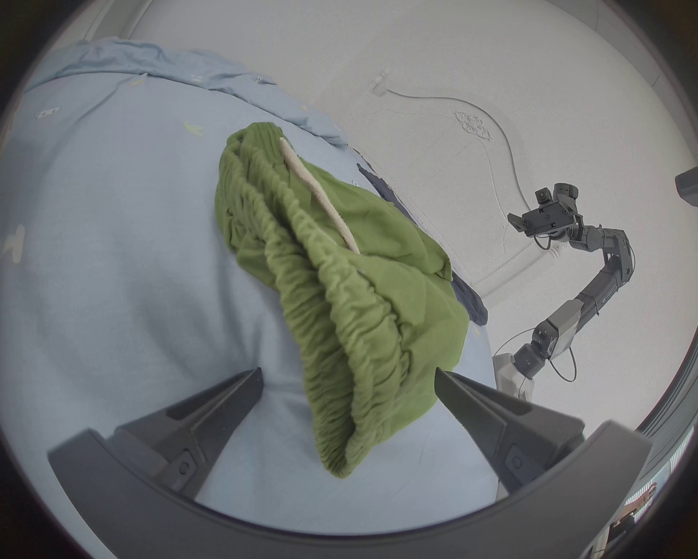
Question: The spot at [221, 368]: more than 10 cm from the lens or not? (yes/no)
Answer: no

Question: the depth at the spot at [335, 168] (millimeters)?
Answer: 418

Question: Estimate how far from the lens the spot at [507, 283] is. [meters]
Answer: 0.706

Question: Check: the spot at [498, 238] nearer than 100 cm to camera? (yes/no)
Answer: yes

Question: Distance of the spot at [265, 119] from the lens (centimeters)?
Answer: 33.8

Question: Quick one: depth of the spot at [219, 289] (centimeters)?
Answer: 8.8

